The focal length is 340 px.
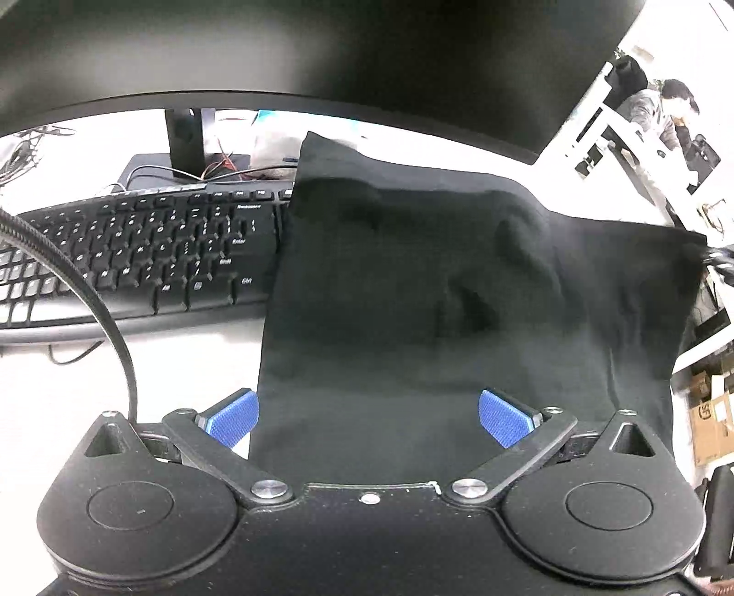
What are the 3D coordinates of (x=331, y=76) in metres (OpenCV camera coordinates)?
(-0.028, -0.157, 0.192)

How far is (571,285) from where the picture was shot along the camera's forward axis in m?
0.33

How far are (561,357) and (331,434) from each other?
218mm

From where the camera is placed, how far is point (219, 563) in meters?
0.04

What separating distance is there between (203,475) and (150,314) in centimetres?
19.9

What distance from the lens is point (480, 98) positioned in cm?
20.4

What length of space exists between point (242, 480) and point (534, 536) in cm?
5.8

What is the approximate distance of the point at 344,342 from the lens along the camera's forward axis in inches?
9.60

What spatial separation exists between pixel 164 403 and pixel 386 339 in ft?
0.56

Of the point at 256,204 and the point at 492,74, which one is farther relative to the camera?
the point at 256,204

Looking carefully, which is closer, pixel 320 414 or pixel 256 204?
pixel 320 414

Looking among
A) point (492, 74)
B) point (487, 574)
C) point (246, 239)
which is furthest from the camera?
point (246, 239)

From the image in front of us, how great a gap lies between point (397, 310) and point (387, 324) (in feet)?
0.05

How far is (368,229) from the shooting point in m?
0.29

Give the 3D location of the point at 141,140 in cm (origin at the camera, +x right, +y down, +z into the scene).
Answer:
(-28.9, -20.9, 31.7)

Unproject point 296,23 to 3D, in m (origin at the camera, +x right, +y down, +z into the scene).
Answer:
(-0.048, -0.178, 0.154)

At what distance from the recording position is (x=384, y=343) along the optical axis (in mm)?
252

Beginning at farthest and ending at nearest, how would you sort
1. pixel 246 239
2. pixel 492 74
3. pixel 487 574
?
1. pixel 246 239
2. pixel 492 74
3. pixel 487 574

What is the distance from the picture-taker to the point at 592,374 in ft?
0.95

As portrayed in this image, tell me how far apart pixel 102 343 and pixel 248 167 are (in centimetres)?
22.0

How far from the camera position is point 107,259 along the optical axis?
20.8 centimetres

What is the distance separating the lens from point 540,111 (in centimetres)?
20.7

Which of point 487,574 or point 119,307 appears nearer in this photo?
point 487,574
